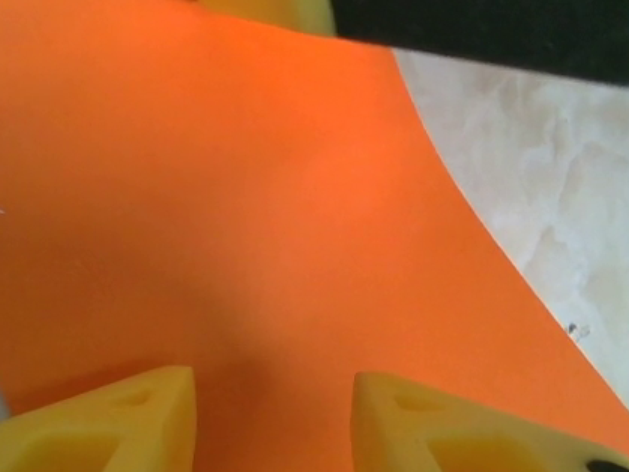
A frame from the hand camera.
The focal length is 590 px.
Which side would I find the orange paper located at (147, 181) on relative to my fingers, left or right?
left
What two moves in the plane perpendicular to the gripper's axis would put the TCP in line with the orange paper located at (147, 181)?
left 0.8 inches; up 1.2 inches
